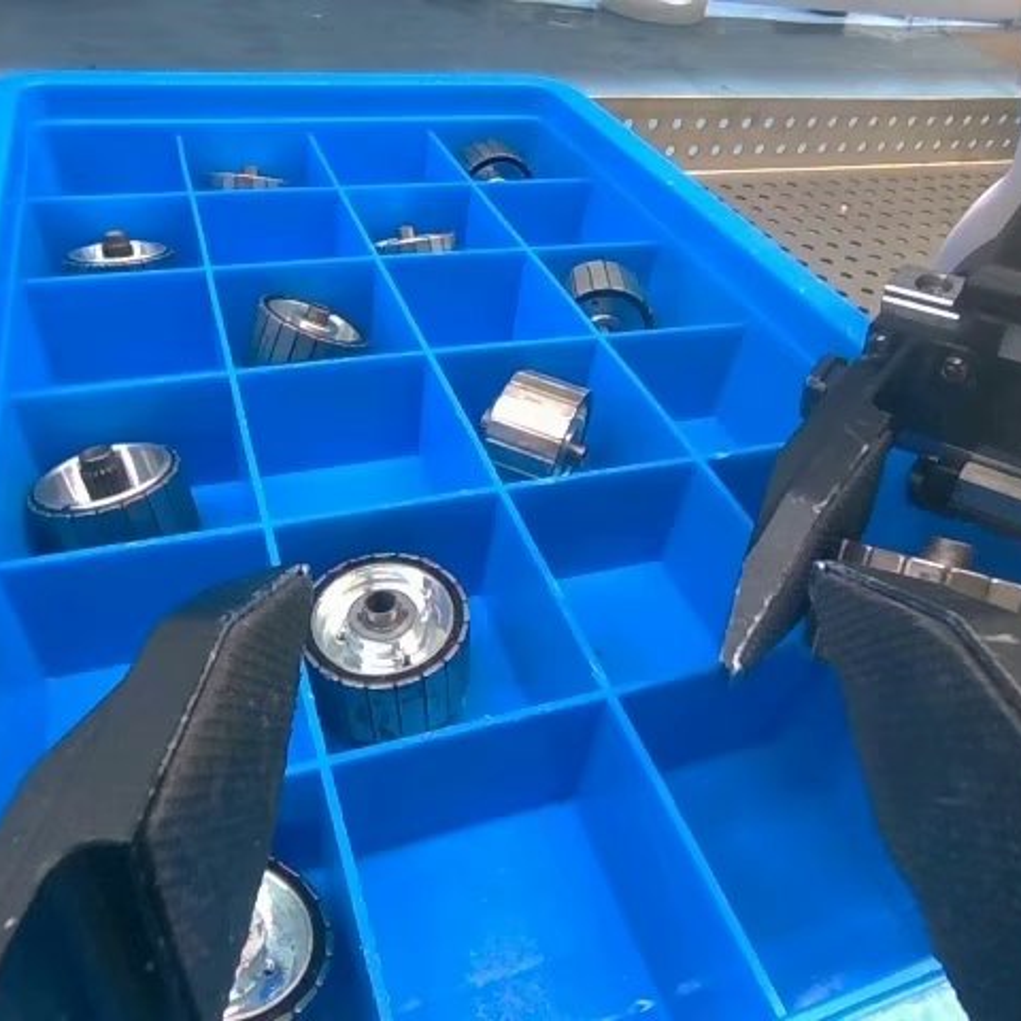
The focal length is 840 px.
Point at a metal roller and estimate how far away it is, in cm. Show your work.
Pixel: (122, 490)
Edge pixels: (28, 505), (186, 482)
Span in the image = sqrt((186 - 28)^2 + (505 - 482)^2) = 160 px
True span ≈ 3.4 cm
Depth = focal length * true span / span in the image = 840 * 3.4 / 160 = 17.9 cm
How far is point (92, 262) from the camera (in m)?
0.26
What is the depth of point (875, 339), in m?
0.16
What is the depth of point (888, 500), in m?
0.18
